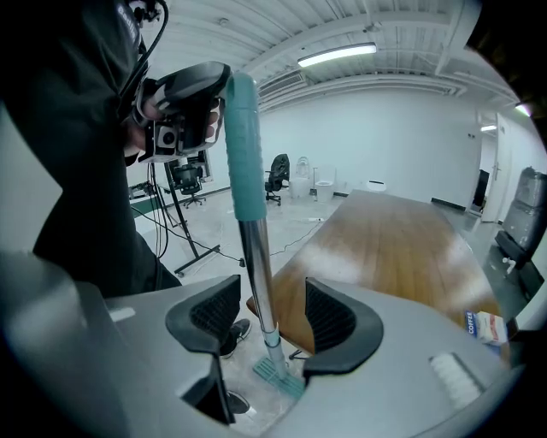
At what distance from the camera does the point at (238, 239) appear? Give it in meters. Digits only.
1.771
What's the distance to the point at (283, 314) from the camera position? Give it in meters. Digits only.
0.195
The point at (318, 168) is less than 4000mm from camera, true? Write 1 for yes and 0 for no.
1
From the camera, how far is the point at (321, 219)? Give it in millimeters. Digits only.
2064
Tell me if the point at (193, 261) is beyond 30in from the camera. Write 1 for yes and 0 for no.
1
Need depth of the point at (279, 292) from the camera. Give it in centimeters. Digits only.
23.8
